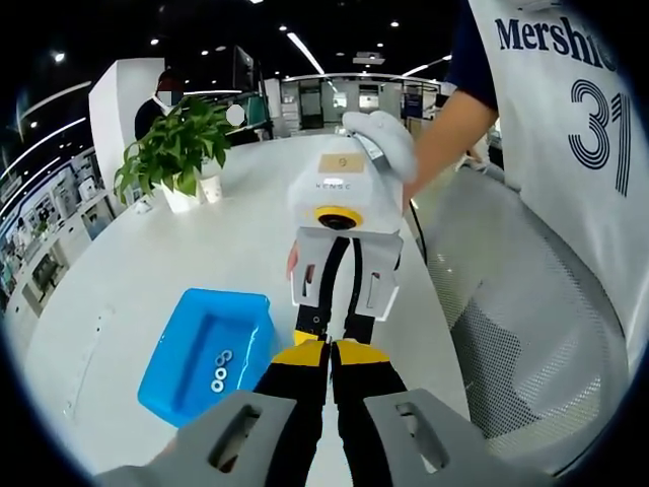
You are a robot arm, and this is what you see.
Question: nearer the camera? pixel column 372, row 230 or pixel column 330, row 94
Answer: pixel column 372, row 230

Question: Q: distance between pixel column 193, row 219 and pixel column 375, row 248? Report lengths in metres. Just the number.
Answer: 0.538

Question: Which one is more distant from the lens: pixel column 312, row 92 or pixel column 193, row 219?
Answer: pixel column 312, row 92

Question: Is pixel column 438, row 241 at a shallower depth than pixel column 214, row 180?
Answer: yes

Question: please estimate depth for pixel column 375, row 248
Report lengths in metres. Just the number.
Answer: 0.164

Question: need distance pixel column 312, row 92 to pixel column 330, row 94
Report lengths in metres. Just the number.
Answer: 0.474

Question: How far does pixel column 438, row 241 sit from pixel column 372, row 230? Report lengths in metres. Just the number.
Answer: 0.248

